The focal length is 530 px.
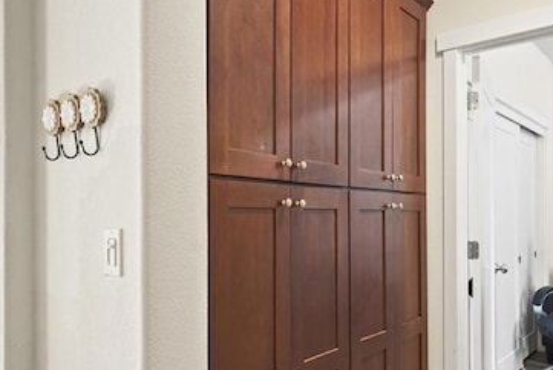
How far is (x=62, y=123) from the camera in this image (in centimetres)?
143

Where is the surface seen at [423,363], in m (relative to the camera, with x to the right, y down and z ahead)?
(0.71, 0.87, 2.61)

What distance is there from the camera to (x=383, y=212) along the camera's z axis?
2319 mm

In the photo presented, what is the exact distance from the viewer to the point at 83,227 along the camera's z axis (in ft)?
4.56

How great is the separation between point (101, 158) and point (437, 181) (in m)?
1.83

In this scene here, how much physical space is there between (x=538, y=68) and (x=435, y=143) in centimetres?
265

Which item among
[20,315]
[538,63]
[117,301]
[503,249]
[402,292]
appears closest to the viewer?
[117,301]

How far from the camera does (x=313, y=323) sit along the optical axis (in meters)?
1.83

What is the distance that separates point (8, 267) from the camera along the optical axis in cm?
151

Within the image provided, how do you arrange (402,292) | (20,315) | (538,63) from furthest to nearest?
1. (538,63)
2. (402,292)
3. (20,315)

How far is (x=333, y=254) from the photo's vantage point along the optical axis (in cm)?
196

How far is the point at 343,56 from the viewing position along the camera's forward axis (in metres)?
2.07

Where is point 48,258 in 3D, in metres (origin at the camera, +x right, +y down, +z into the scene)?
(-0.68, 0.22, 1.52)

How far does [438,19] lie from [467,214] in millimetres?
976

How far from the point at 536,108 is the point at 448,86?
244cm

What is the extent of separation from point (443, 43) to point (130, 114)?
1.92m

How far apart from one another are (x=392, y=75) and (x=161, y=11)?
4.62 ft

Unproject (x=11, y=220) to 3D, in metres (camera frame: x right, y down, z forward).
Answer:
(-0.80, 0.11, 1.53)

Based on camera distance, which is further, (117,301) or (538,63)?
(538,63)

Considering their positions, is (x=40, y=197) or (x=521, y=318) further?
(x=521, y=318)

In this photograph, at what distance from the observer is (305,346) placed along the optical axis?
179 cm

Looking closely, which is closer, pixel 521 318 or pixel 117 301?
pixel 117 301

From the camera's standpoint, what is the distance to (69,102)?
1.39 m
